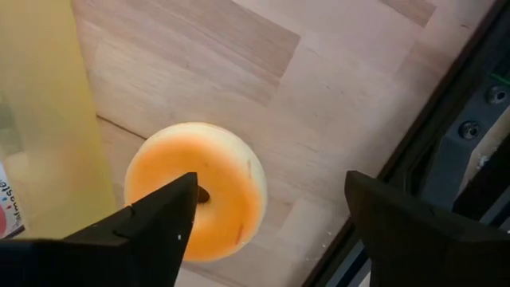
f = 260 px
Q: Lateral alignment with the black rail near (446, 159): which direction should the gripper move?
A: right
Q: is the gripper left of the orange-glazed doughnut near (218, 179)?
A: no
